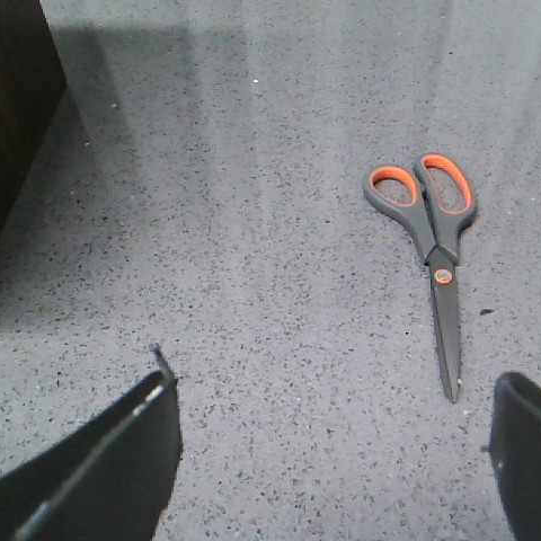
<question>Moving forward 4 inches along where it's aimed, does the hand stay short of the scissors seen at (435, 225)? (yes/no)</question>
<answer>Yes</answer>
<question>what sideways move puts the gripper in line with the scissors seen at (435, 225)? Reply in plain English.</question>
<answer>2.6 inches right, approximately.</answer>
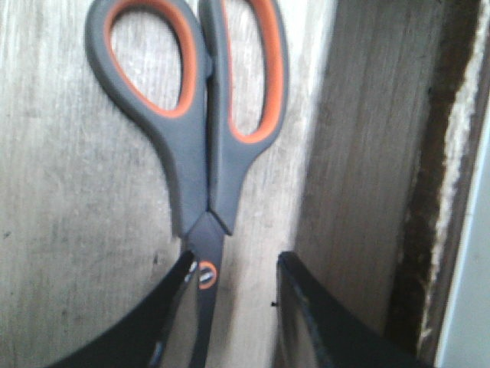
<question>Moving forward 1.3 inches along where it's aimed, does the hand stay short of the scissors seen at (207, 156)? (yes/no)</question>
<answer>Yes</answer>
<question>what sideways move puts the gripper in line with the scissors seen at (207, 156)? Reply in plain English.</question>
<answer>0.7 inches left, approximately.</answer>
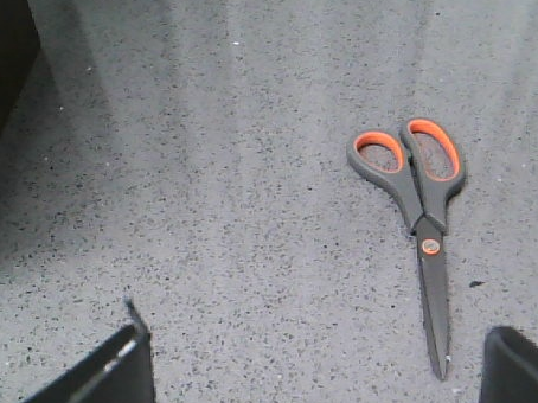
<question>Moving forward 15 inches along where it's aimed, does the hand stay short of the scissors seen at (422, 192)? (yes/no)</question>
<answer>No</answer>
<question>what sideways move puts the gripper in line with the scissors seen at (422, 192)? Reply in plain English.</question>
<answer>2.6 inches right, approximately.</answer>
